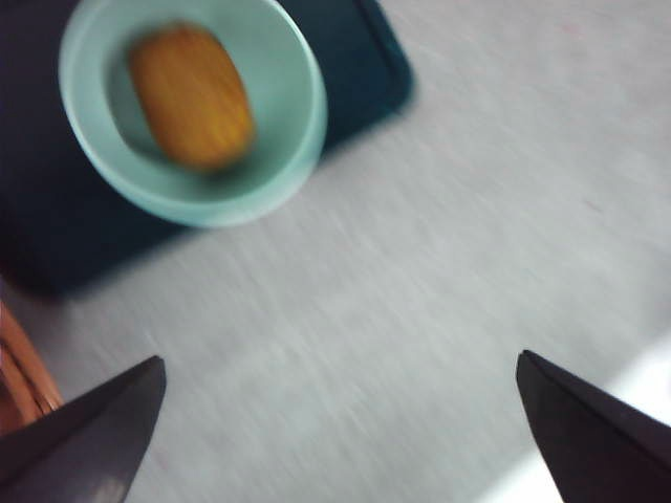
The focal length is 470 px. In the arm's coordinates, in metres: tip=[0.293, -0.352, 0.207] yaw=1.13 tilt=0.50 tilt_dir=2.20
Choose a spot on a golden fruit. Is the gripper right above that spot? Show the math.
Golden fruit: at (191, 96)
Where the gripper would land: (272, 321)
Gap right in the image ≈ -0.047 m
Gap up in the image ≈ 0.121 m
Image right, in the arm's axes = (cos(yaw), sin(yaw)) = (cos(1.13), sin(1.13)) = (0.427, 0.904)
Image up, in the arm's axes = (-sin(yaw), cos(yaw)) = (-0.904, 0.427)
Move = gap right · image right + gap up · image up = -0.047 · (0.427, 0.904) + 0.121 · (-0.904, 0.427) = (-0.129, 0.009) m
Target = tip + move = (0.293, -0.352) + (-0.129, 0.009) = (0.164, -0.343) m
Distance to move = √((-0.129)² + 0.009²) = 0.129 m
Lined up (within 0.02 m)? 0.129 ≥ 0.02, so no
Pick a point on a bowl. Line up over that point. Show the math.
Bowl: at (296, 157)
Where the gripper would land: (272, 321)
Gap right in the image ≈ 0.007 m
Gap up in the image ≈ 0.092 m
Image right, in the arm's axes = (cos(yaw), sin(yaw)) = (cos(1.13), sin(1.13)) = (0.427, 0.904)
Image up, in the arm's axes = (-sin(yaw), cos(yaw)) = (-0.904, 0.427)
Move = gap right · image right + gap up · image up = 0.007 · (0.427, 0.904) + 0.092 · (-0.904, 0.427) = (-0.080, 0.046) m
Target = tip + move = (0.293, -0.352) + (-0.080, 0.046) = (0.213, -0.306) m
Distance to move = √((-0.080)² + 0.046²) = 0.092 m
Lined up already (within 0.02 m)? 0.092 ≥ 0.02, so no
